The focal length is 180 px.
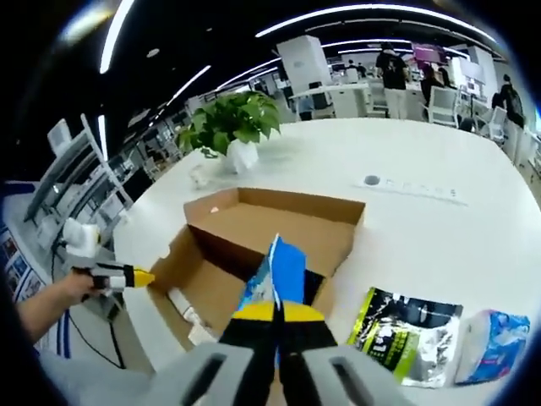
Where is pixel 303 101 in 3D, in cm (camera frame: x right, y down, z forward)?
(59.9, -271.2, 350.9)

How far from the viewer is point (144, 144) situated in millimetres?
4331

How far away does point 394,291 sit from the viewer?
19.4 cm

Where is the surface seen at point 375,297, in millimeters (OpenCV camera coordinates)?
(130, 106, 196)

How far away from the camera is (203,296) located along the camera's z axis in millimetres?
291

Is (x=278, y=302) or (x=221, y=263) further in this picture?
(x=221, y=263)

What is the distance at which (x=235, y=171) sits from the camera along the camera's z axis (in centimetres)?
64.7

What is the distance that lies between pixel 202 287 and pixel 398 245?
1.181ft

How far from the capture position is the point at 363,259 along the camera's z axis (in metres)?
0.249

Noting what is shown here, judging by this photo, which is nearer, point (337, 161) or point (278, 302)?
point (278, 302)

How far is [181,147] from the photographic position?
1.731 ft

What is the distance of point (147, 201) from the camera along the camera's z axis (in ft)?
3.084

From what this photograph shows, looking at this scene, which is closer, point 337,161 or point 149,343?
point 149,343

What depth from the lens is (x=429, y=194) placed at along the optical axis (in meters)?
0.279

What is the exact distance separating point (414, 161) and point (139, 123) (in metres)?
6.769

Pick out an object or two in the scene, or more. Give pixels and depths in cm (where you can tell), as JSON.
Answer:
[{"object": "green-and-black pouch", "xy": [406, 334], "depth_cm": 14.1}, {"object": "blue tissue pack", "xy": [499, 338]}]

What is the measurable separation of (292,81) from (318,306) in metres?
5.872

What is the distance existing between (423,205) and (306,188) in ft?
0.909
